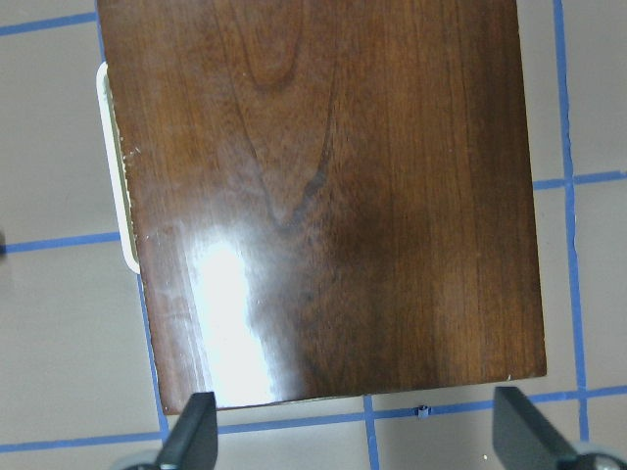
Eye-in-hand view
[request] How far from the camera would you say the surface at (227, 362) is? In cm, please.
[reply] 30.6
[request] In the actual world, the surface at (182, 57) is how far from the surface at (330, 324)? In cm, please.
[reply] 19.5
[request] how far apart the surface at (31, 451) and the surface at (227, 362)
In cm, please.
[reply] 44.4
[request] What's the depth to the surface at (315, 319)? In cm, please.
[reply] 30.1
